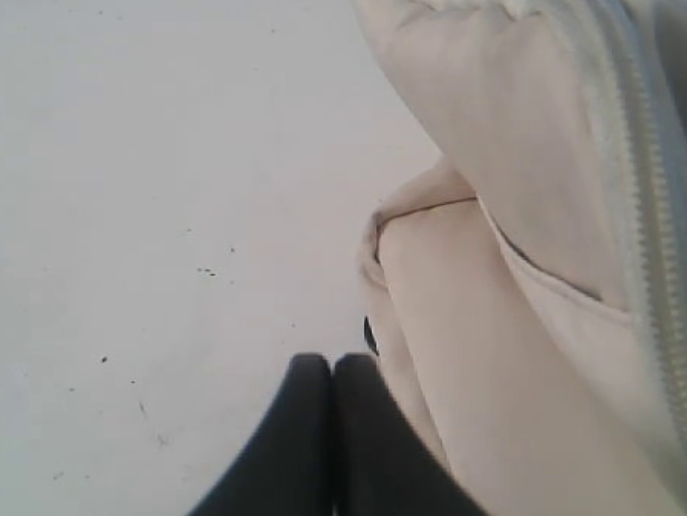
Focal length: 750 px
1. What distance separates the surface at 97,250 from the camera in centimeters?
The surface at 97,250 sits about 33.6 centimetres away.
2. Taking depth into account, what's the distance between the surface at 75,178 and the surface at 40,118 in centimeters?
I get 6.5 centimetres.
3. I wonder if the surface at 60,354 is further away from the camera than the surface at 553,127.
yes
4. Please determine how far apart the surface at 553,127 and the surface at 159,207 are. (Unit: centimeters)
I'd say 26.3 centimetres.
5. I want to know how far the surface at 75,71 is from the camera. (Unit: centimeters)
Depth: 45.0 centimetres.
